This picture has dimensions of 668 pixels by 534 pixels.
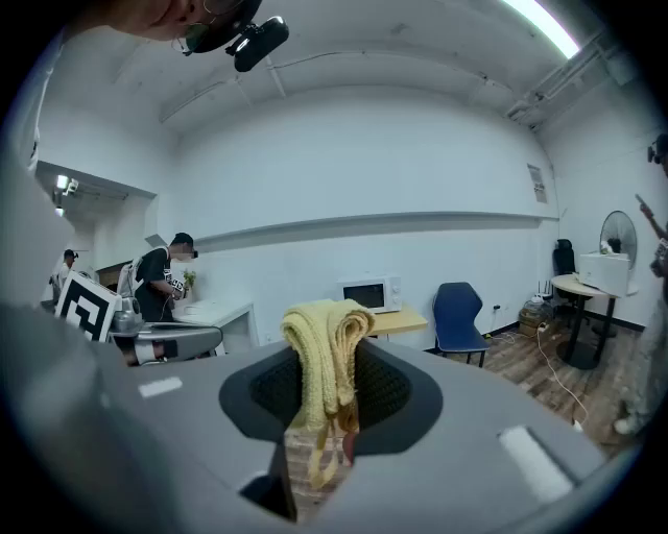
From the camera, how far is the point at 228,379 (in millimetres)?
50

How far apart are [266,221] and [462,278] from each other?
2055 millimetres

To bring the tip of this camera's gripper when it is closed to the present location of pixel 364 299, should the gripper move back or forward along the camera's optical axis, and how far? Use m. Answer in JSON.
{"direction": "forward", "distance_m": 0.918}

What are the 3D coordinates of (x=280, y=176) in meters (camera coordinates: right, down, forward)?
(-0.494, -0.818, 1.343)

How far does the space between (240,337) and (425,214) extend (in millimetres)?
2373

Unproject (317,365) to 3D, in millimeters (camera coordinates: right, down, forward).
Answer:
(-9, 60, 82)

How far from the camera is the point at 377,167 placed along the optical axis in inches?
50.32

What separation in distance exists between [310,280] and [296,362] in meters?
1.44

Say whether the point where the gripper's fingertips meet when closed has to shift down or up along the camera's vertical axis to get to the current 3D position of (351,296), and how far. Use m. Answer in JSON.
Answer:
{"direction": "down", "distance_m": 0.173}

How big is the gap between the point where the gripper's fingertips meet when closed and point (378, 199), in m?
1.39

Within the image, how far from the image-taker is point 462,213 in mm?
1270

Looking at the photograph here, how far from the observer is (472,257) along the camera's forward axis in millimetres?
1361

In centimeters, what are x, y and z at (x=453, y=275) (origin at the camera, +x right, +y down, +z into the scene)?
(124.5, 13.3, 138.6)

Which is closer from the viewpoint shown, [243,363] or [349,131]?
[243,363]

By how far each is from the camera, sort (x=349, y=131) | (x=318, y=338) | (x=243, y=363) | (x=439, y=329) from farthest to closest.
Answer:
(x=349, y=131) → (x=439, y=329) → (x=318, y=338) → (x=243, y=363)

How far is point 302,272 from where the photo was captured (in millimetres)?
1516

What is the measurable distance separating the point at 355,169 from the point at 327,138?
0.45 metres

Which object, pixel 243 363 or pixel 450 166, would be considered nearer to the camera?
pixel 243 363

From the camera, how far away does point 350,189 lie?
4.274 feet

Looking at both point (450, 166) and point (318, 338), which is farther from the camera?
point (450, 166)

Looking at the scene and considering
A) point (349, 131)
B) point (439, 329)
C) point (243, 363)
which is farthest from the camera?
point (349, 131)

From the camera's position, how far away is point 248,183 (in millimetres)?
1368

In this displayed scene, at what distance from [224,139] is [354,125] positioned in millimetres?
1512

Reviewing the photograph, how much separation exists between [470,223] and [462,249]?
12.20 inches

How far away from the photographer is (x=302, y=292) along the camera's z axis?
1520 millimetres

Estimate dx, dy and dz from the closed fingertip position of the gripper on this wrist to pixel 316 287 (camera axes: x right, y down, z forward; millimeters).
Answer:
(-146, 183, 1400)

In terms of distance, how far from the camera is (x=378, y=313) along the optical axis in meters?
1.03
